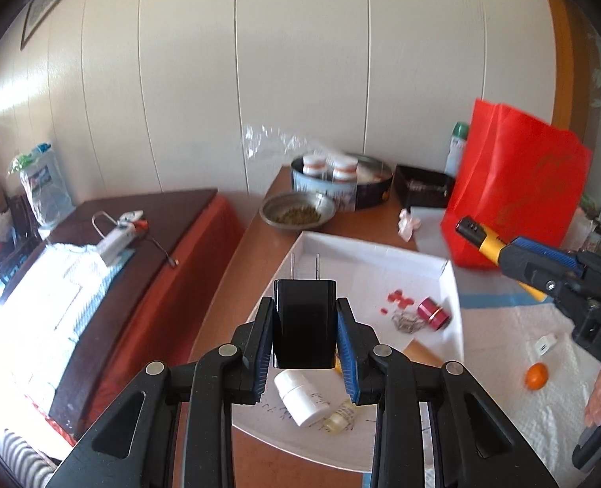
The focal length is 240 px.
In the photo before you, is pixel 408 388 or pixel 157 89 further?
pixel 157 89

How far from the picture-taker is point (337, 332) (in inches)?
3.99

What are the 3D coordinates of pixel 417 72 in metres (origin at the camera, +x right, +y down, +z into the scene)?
(0.340, -0.507, 0.523)

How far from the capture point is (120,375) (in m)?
0.303

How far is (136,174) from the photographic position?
2.750 feet

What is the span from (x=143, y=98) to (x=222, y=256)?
2.207 feet

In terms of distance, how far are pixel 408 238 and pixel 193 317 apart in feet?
1.808

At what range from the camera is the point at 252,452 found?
175 millimetres

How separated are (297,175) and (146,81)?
0.693m

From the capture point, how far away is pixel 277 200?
1.685 feet

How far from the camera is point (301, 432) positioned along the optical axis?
0.636 ft

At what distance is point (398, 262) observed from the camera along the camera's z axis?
0.370 m

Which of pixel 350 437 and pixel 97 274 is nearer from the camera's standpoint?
pixel 350 437

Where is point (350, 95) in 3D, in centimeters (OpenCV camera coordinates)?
(14.6, -43.5, 60.7)

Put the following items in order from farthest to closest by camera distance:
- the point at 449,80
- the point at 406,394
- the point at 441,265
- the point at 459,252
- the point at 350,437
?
the point at 449,80 > the point at 459,252 > the point at 441,265 > the point at 350,437 > the point at 406,394

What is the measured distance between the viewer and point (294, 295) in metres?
0.108

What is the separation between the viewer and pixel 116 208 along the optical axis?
77.3cm

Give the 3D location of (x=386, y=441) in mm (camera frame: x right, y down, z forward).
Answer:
(20, 47, 41)

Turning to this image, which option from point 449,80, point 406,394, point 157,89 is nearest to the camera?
point 406,394

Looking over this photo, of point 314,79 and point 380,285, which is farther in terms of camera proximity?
point 314,79

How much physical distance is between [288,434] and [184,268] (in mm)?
473

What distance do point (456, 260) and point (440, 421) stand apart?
0.417 metres

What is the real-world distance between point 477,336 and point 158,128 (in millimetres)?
1057
